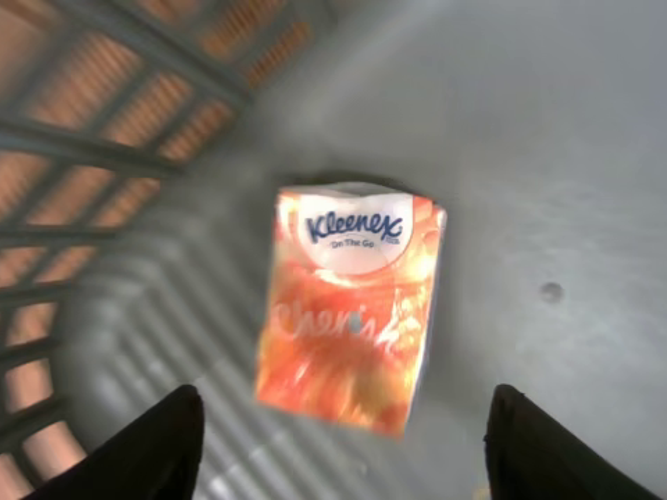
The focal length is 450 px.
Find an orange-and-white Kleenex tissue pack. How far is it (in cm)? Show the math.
Pixel: (357, 238)
Edge pixels: (269, 293), (430, 317)
Span in pixels = √((430 - 269)² + (317 - 293)²) = 163 px
True span ≈ 5.5 cm
Depth = focal length · true span / span in pixels = 450 · 5.5 / 163 = 15.2 cm
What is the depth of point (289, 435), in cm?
18.5
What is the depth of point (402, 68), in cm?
16.2
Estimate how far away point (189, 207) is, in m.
0.181
